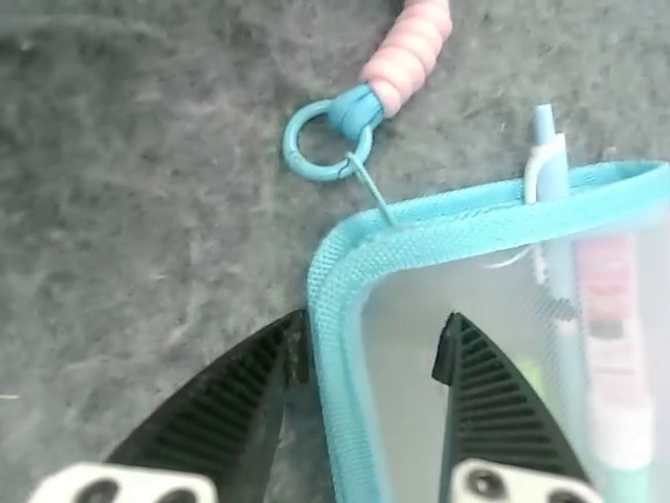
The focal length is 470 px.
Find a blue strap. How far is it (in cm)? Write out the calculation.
Pixel: (357, 109)
Opposite edges: (333, 127), (377, 98)
Size in the image = √((377 - 333)² + (127 - 98)²) = 53 px
Physical size ≈ 1.4 cm
Distance from the camera = focal length × physical size / size in the image = 470 × 1.4 / 53 = 12.4 cm
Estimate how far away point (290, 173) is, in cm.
13.1
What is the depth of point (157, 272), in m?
0.119
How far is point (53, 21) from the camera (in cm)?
10.5
